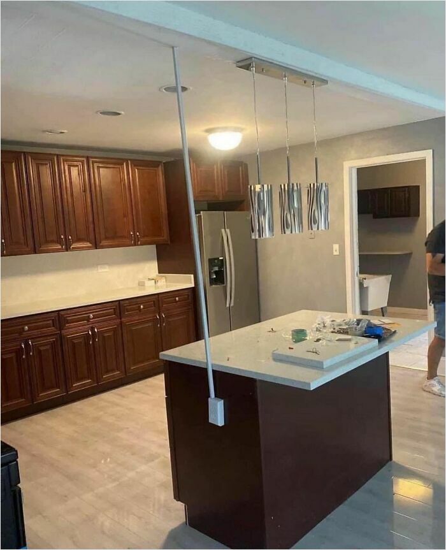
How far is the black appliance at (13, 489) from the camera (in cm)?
136.4
